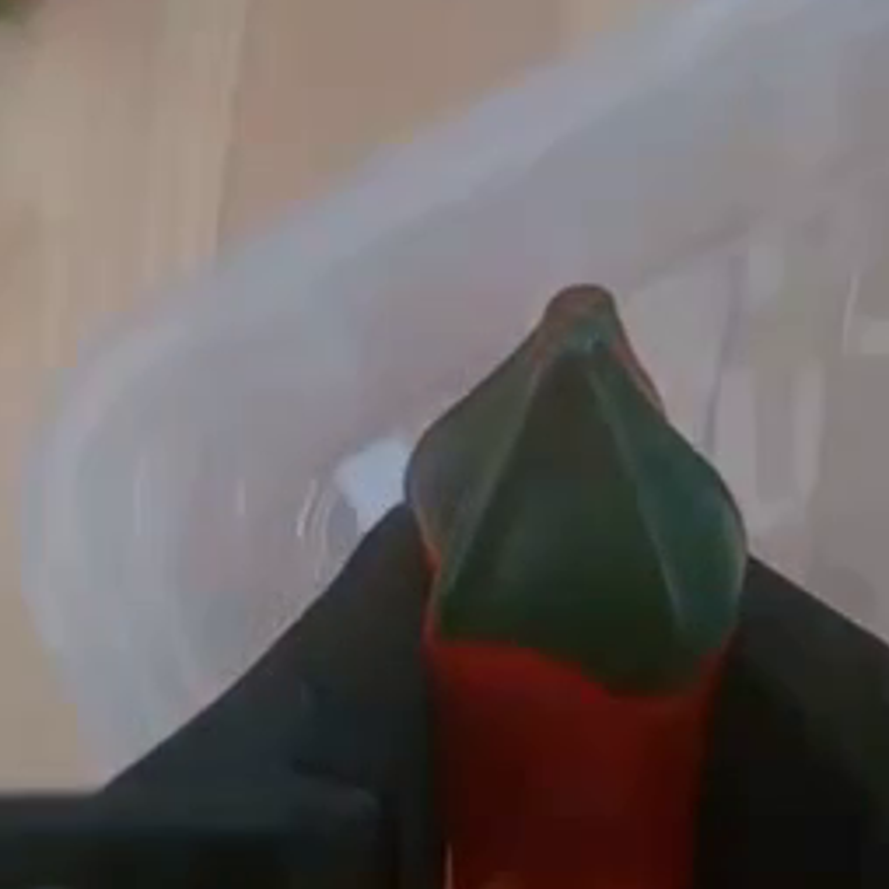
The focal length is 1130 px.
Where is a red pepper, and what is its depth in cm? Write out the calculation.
Location: (568, 610)
Edges: (430, 661), (730, 639)
Size in pixels = √((730 − 430)² + (661 − 639)²) = 301 px
True size ≈ 2.0 cm
Depth = focal length × true size ÷ size in pixels = 1130 × 2.0 ÷ 301 = 7.5 cm
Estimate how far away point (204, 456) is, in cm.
17.3
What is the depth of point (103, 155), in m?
0.179
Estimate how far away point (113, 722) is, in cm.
16.8
